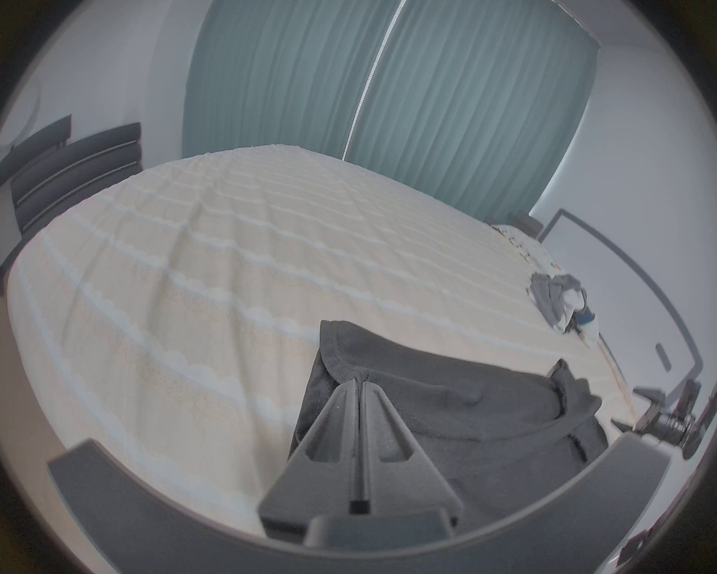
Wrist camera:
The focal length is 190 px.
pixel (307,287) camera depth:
22.1 centimeters.
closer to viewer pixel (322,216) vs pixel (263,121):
Pixel (322,216).
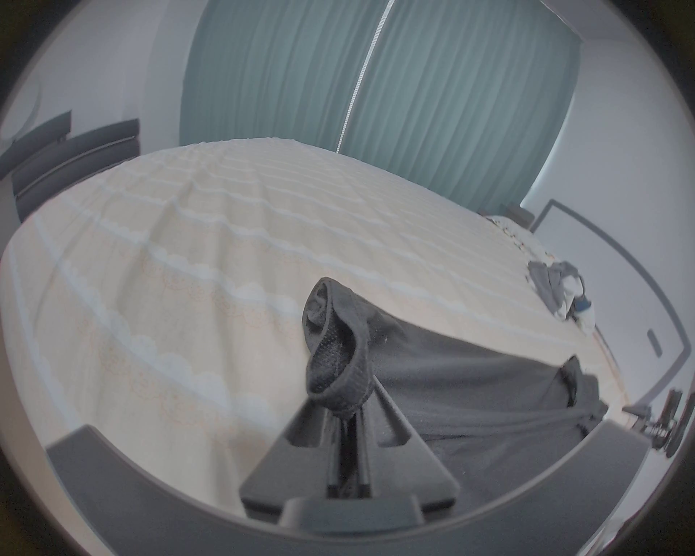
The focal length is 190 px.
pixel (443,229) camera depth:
45.6 centimeters.
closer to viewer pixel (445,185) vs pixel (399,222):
Pixel (399,222).
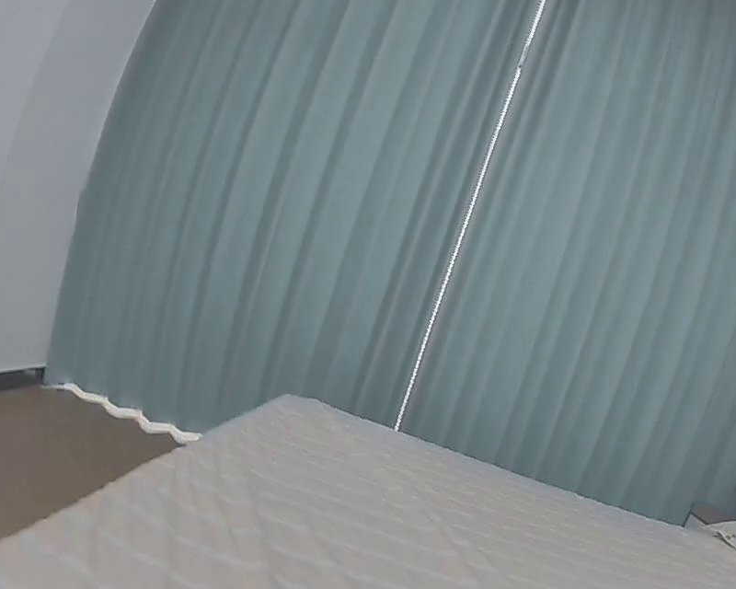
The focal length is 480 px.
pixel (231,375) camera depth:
188.1 centimeters.
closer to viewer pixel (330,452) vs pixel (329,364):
Pixel (330,452).
